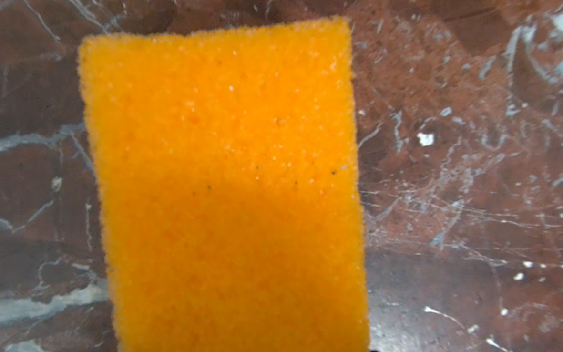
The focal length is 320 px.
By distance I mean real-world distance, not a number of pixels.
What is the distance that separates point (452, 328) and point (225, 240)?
10.6 cm

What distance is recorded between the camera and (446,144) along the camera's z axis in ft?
0.436

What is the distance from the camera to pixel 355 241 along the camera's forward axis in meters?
0.089

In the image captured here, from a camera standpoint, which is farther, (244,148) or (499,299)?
(499,299)

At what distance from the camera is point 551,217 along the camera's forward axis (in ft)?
0.463

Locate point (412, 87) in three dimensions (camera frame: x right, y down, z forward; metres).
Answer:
(0.050, -0.031, 0.130)

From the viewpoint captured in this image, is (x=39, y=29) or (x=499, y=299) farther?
(x=499, y=299)

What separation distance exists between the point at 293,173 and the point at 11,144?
0.329 feet

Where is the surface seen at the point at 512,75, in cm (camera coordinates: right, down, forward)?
(9.0, -3.7, 13.8)

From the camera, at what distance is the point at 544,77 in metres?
0.140

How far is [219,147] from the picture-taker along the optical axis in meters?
0.080

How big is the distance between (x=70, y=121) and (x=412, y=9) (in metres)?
0.132

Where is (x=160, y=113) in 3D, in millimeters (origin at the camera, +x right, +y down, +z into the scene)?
(-30, -14, 77)

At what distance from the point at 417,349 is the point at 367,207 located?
0.187 ft

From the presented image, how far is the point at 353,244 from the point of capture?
0.289 feet

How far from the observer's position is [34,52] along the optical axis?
0.106 meters

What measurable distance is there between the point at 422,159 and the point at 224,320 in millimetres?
95

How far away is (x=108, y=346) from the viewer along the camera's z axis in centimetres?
11.0

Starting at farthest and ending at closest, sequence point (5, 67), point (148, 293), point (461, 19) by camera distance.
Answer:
1. point (461, 19)
2. point (5, 67)
3. point (148, 293)

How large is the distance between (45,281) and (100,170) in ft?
0.204

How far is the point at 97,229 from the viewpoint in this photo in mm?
109

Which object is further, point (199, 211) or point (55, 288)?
point (55, 288)

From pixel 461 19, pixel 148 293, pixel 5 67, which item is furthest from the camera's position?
pixel 461 19
